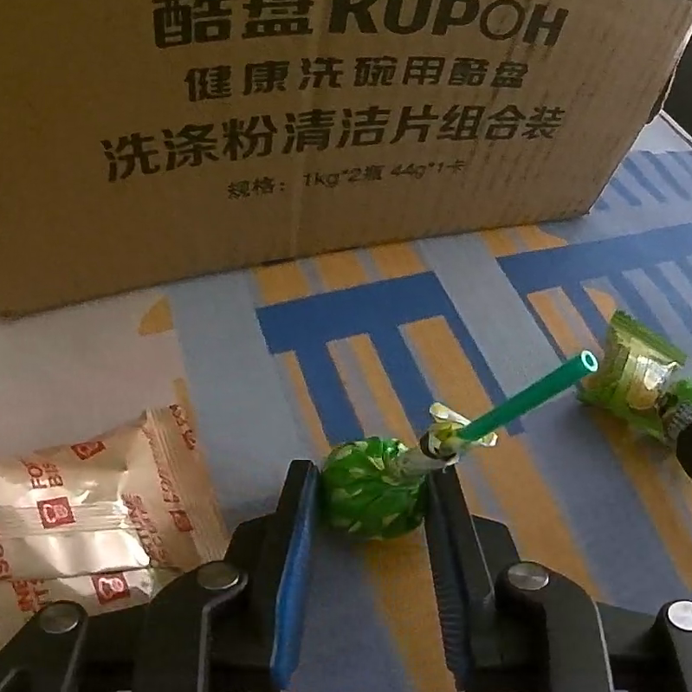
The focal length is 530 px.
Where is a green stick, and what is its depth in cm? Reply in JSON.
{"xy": [582, 365], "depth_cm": 9.7}
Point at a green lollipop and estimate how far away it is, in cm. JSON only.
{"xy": [370, 478], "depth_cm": 11.2}
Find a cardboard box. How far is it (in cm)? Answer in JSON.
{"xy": [177, 13], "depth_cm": 8.7}
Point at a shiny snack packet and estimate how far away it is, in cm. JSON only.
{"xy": [96, 520], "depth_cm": 9.0}
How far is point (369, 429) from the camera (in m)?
0.14
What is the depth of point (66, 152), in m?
0.10
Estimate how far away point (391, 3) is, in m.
0.10
